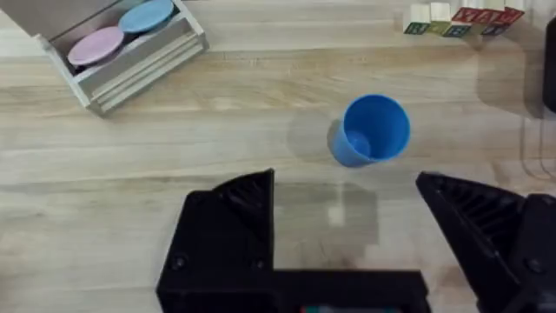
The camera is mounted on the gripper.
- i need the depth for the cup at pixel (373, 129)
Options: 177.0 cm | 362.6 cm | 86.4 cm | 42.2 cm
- 42.2 cm
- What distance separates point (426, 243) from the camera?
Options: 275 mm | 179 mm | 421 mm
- 421 mm
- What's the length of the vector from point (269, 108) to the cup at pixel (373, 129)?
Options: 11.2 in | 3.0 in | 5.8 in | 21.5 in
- 5.8 in
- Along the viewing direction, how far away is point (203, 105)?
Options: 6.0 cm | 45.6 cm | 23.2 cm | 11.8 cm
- 45.6 cm
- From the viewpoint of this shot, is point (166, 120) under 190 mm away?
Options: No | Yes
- No
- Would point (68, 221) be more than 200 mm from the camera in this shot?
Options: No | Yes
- Yes
